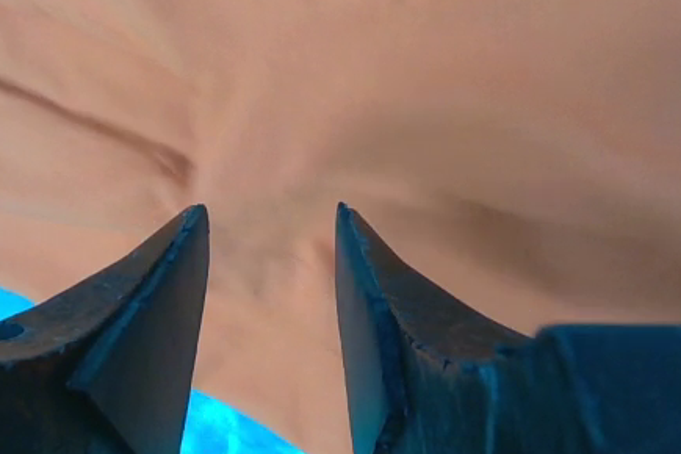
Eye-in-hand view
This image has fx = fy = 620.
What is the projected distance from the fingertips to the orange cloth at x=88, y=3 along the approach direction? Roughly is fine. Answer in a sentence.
Projected onto the approach axis, the distance from the fingertips to the orange cloth at x=88, y=3 comes to 10cm.

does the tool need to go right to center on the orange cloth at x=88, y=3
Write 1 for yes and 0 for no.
0

